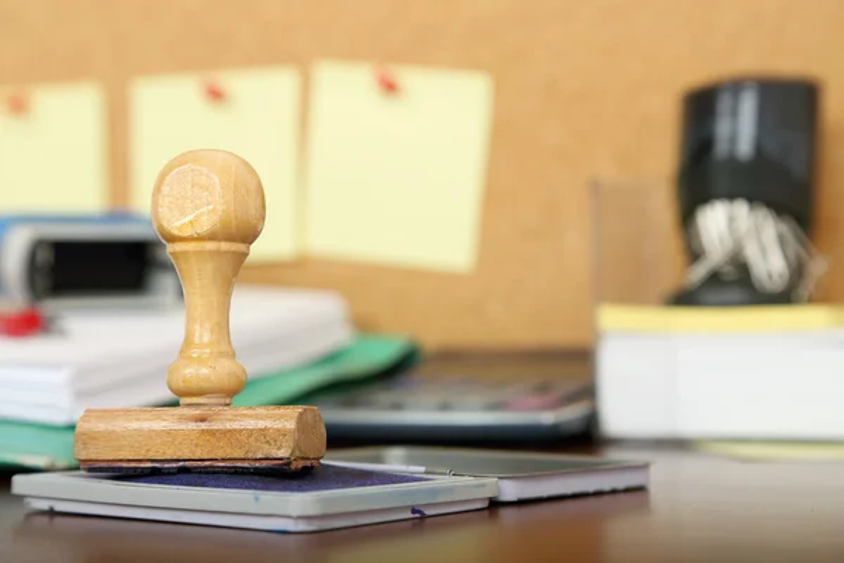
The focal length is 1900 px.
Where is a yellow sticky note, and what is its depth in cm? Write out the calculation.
Location: (398, 165)
Edge pixels: (395, 66), (401, 266)
Size in pixels = √((401 − 395)² + (266 − 66)²) = 200 px
Actual size ≈ 8.6 cm
Distance = focal length × actual size / size in pixels = 1900 × 8.6 / 200 = 81.7 cm
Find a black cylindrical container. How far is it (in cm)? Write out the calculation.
Location: (747, 171)
Edge pixels: (727, 303), (761, 78)
Size in pixels = √((761 − 727)² + (303 − 78)²) = 228 px
Actual size ≈ 8.1 cm
Distance = focal length × actual size / size in pixels = 1900 × 8.1 / 228 = 67.5 cm
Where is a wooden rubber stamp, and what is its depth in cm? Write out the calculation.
Location: (207, 353)
Edge pixels: (199, 469), (213, 151)
Size in pixels = √((213 − 199)² + (469 − 151)²) = 318 px
Actual size ≈ 7.7 cm
Distance = focal length × actual size / size in pixels = 1900 × 7.7 / 318 = 46.0 cm
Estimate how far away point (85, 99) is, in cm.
88.8
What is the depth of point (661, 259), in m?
0.73
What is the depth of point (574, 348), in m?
0.79
